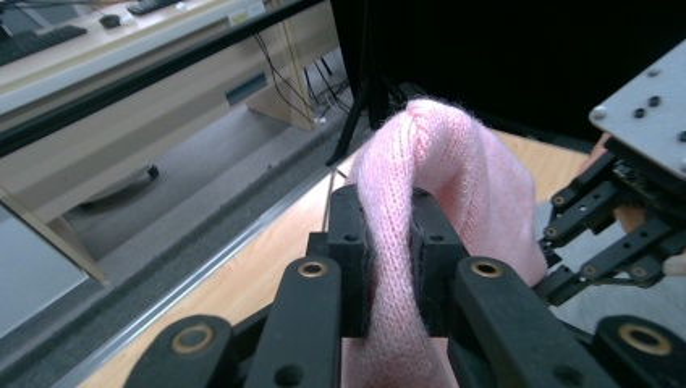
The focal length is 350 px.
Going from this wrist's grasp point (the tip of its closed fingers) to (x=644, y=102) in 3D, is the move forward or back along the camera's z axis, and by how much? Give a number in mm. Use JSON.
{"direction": "forward", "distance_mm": 50}

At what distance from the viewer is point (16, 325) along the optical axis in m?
1.17

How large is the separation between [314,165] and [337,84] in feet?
2.51

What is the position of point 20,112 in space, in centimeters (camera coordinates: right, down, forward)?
(-90.4, -22.9, 97.5)

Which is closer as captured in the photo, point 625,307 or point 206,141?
point 625,307

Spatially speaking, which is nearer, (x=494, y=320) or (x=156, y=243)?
(x=494, y=320)

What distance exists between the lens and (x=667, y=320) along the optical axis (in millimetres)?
379

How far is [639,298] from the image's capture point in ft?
1.31

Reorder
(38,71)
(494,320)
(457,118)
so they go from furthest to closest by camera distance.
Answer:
(38,71), (457,118), (494,320)

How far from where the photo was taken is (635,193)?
0.655 ft

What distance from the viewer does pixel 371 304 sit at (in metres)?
0.09

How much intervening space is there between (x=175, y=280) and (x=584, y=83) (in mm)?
1593

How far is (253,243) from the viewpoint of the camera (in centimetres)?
56.1

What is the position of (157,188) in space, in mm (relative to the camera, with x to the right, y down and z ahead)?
(-911, -29, 1713)

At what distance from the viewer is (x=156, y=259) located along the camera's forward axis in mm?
1377

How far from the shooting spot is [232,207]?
1521 millimetres

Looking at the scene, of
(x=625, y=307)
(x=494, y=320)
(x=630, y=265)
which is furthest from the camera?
(x=625, y=307)

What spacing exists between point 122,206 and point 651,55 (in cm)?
210.4

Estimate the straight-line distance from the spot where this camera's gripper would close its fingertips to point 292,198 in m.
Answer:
1.41

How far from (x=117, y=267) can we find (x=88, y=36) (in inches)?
33.43

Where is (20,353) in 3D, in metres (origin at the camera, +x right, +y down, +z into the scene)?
(-1.072, 0.528, 1.160)

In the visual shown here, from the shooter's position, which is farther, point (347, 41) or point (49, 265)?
point (347, 41)

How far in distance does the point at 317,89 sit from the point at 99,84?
1.24 meters

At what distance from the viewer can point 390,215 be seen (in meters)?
0.09

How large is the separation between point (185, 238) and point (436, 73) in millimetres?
1270

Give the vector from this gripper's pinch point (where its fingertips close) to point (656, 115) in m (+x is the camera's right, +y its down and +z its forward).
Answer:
(0.134, -0.044, 0.047)

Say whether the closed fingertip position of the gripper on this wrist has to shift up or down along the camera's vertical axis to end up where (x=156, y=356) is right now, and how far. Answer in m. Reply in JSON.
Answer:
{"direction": "down", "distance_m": 0.017}
